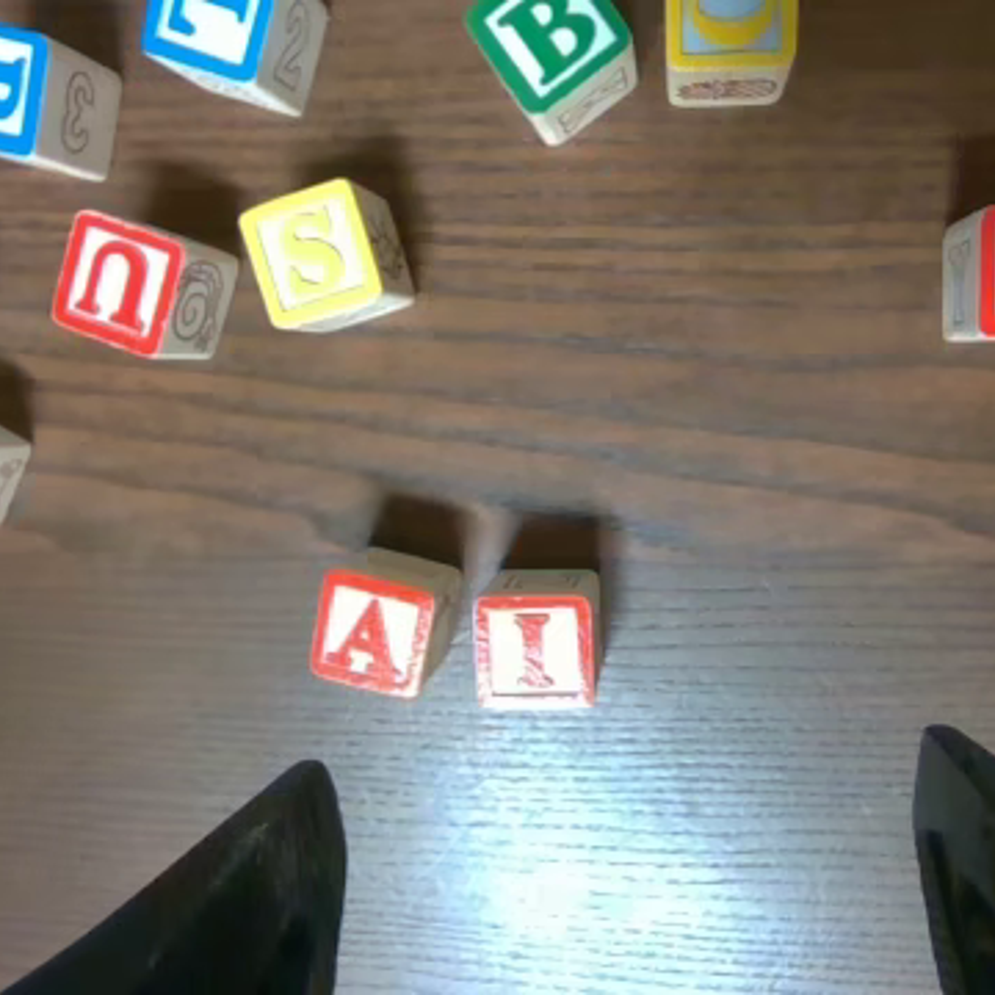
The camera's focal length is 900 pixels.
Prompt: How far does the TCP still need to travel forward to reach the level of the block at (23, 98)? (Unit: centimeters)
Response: 17 centimeters.

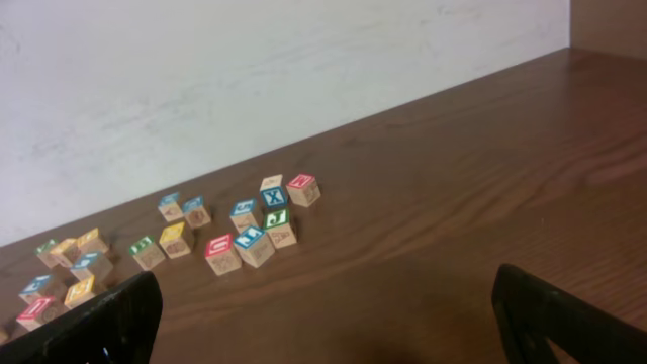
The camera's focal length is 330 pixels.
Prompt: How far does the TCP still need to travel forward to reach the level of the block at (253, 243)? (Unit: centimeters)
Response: 22 centimeters.

